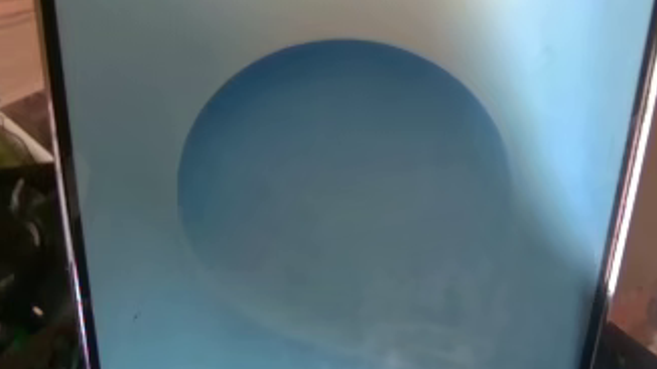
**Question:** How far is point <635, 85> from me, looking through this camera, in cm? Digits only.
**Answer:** 7.5

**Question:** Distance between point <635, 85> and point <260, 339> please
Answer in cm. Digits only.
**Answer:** 5.9

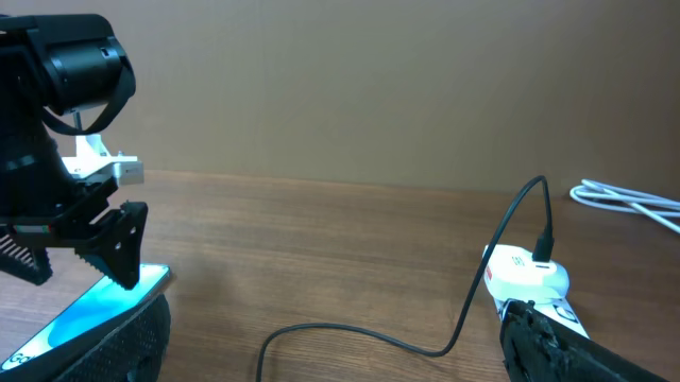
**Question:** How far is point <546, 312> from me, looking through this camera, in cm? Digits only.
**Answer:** 31.3

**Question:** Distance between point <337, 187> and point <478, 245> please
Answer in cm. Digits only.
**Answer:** 26.6

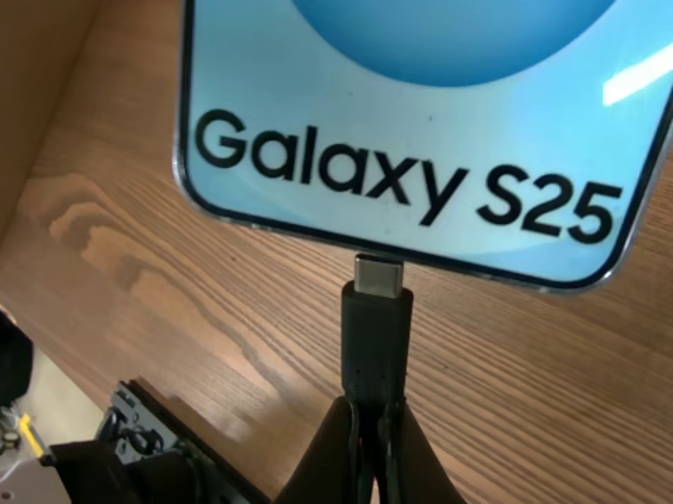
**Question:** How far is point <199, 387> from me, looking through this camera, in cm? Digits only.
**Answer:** 50.0

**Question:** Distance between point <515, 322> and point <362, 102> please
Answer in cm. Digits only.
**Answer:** 32.4

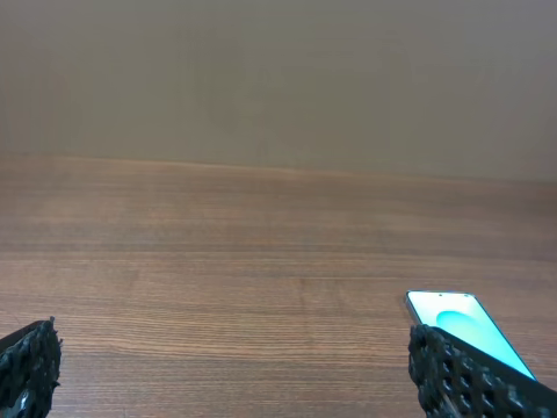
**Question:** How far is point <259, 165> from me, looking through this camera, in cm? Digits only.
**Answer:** 63.7

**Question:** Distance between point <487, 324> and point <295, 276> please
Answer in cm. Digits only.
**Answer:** 17.9

